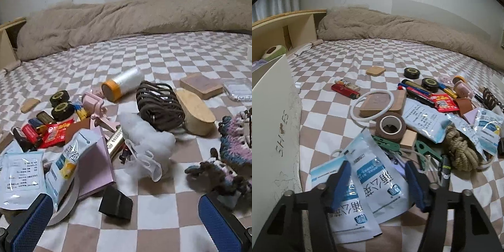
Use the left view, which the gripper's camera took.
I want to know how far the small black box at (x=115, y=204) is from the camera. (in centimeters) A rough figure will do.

Around 16 cm.

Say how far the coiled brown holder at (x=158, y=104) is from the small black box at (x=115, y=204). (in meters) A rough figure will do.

~0.12 m

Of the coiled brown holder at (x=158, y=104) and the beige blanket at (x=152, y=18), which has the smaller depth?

Should be the coiled brown holder.

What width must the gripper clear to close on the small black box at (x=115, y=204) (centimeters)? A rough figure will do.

Approximately 3 cm.

